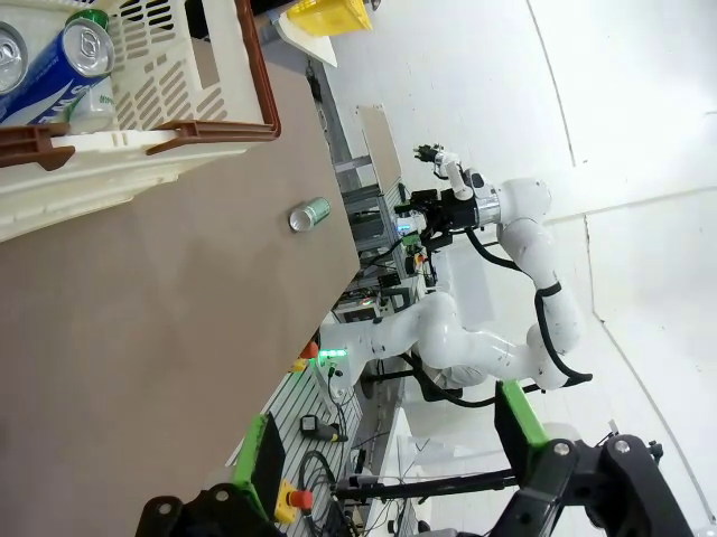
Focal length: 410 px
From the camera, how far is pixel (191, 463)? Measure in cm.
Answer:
It's about 40.9 centimeters away.
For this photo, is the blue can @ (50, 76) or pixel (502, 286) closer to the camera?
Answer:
The blue can @ (50, 76), by the look of it.
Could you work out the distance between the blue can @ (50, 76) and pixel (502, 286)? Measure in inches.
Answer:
I get 176.9 inches.
